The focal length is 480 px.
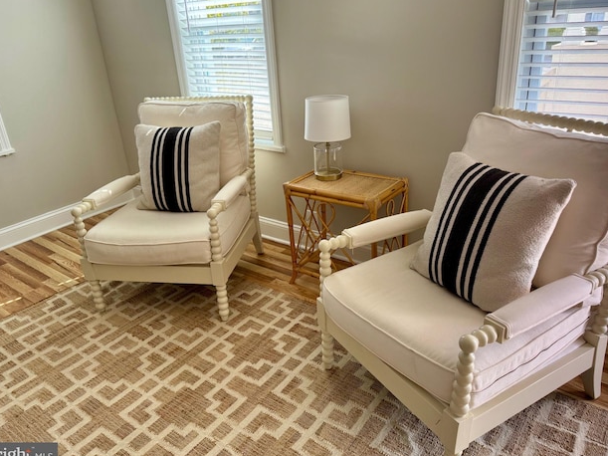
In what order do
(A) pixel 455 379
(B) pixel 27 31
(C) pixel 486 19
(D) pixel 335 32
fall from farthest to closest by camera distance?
(B) pixel 27 31, (D) pixel 335 32, (C) pixel 486 19, (A) pixel 455 379

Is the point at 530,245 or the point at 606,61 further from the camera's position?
the point at 606,61

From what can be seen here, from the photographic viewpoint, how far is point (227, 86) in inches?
122

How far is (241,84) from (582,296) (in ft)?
7.59

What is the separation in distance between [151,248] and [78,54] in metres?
2.09

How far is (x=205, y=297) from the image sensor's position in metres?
2.60

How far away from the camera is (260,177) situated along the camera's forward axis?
122 inches

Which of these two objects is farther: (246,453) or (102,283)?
(102,283)

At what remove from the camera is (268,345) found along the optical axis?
2.18 meters

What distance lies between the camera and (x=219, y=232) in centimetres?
228

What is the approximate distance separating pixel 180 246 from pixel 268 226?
1.04 metres

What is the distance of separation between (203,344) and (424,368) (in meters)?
1.19

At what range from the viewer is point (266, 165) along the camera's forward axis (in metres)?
3.04

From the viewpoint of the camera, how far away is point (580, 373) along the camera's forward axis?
5.44ft

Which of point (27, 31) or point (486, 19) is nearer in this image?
point (486, 19)

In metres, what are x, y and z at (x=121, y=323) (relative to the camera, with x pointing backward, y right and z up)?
(-2.43, -0.93, -0.49)

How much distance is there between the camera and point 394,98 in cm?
235

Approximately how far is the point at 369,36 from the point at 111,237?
1.58m

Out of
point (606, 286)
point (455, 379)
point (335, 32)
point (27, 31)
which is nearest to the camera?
point (455, 379)

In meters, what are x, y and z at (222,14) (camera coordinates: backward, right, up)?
(-2.87, -0.49, 1.29)

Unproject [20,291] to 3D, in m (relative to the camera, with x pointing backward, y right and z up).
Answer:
(-2.77, -1.66, -0.37)

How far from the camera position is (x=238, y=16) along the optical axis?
280 cm

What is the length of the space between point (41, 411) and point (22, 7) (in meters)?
2.66
